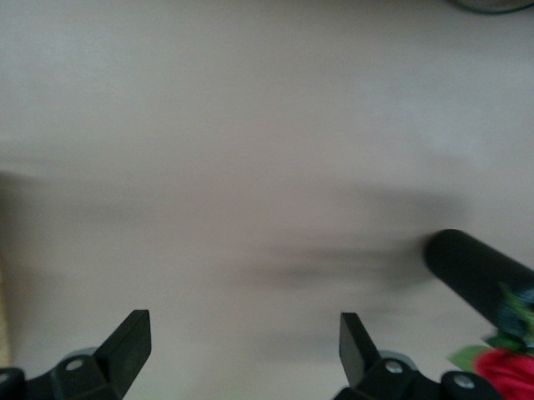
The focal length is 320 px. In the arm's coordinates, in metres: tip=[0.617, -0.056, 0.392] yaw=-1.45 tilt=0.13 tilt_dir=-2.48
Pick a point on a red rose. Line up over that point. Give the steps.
Red rose: pixel (506, 370)
Spot straight below the gripper: (244, 184)
Error right in the picture ≈ 0.206 m
Error up in the picture ≈ -0.098 m
Picture right, in the arm's axes = (cos(yaw), sin(yaw)) = (cos(-1.45), sin(-1.45)) = (0.121, -0.993)
Picture up, in the arm's axes = (-sin(yaw), cos(yaw)) = (0.993, 0.121)
Move = error right × picture right + error up × picture up = 0.206 × (0.121, -0.993) + (-0.098) × (0.993, 0.121) = (-0.072, -0.216) m
Goal = tip + move = (0.617, -0.056) + (-0.072, -0.216) = (0.545, -0.272) m
Distance to move = √((-0.072)² + (-0.216)²) = 0.228 m
Lined up already (within 0.02 m)? 0.228 ≥ 0.02, so no
